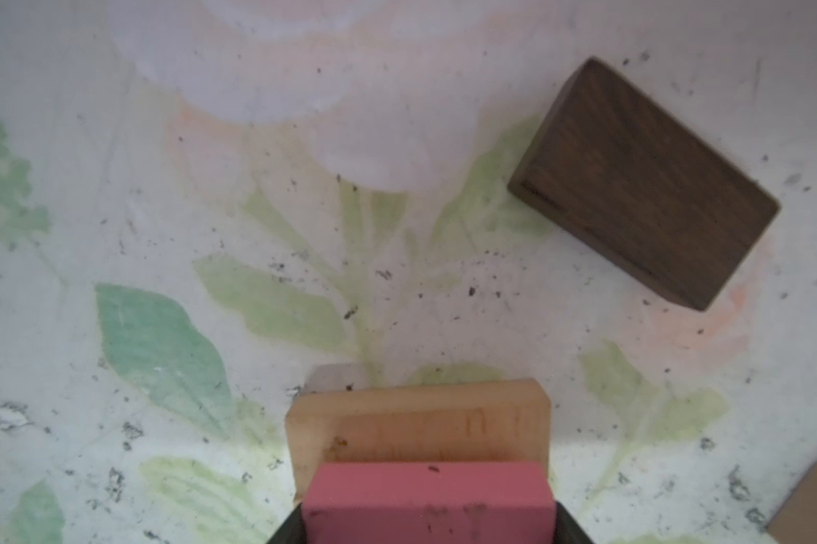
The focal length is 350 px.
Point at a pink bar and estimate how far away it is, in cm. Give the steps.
Position in the image: (410, 527)
Edges: (306, 529), (553, 528)
Span in pixels = sqrt((553 - 306)**2 + (529 - 528)**2) = 247 px
Physical span ~ 6.0 cm
Depth = focal length * physical span / span in pixels = 350 * 6.0 / 247 = 8.5 cm
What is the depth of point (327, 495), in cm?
8.6
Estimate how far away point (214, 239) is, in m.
0.098
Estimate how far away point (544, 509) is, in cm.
8.3
